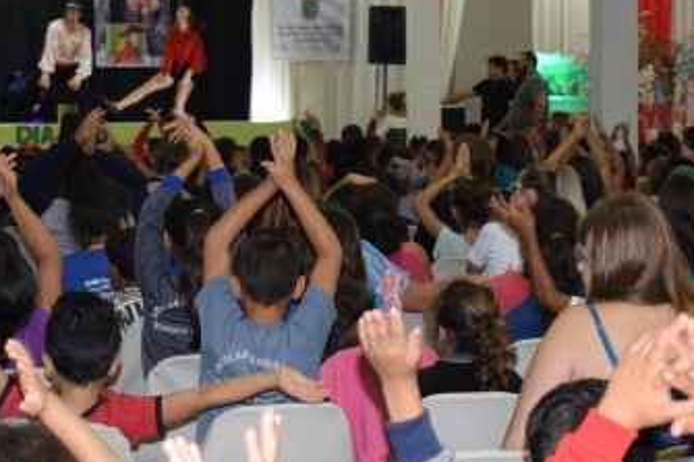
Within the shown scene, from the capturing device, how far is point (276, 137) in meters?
4.51

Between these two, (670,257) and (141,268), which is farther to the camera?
(141,268)

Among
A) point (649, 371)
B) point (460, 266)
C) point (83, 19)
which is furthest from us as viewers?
point (83, 19)

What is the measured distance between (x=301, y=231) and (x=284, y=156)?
0.61 m

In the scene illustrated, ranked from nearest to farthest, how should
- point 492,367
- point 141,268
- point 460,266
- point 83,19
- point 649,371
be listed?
point 649,371 → point 492,367 → point 141,268 → point 460,266 → point 83,19

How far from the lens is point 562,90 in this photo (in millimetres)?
17613

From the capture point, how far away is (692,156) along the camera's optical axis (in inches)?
413

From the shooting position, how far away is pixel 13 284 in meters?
4.25

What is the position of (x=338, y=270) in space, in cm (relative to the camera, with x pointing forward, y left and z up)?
(414, 2, -11)

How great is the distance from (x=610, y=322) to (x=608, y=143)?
19.4ft

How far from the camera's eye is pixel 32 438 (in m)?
2.12

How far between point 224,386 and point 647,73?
48.6 feet

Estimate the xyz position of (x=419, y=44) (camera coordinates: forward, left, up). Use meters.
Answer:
(13.18, -0.64, 1.64)

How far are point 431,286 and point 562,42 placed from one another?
556 inches

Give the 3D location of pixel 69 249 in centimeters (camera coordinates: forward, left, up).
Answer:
(701, 132, -9)

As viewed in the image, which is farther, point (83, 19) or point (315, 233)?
point (83, 19)

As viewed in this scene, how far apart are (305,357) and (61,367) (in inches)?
27.4

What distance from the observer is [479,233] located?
20.1 feet

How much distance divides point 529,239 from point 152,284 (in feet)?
4.12

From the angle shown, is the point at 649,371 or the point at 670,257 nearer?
the point at 649,371

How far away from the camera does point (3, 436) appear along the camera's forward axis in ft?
6.90

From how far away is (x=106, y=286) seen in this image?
5.33 m

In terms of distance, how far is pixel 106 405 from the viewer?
3.49 metres
